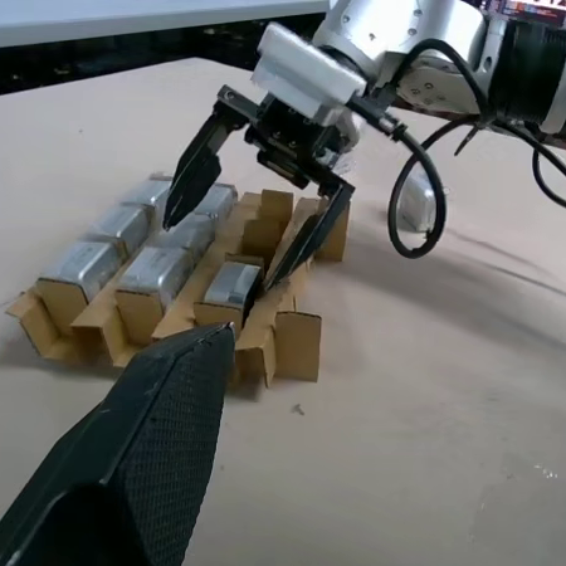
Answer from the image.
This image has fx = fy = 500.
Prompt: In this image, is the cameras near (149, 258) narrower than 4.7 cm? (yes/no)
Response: Yes

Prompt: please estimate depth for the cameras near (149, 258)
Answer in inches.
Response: About 11 in

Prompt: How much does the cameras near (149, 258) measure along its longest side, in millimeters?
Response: About 53 mm

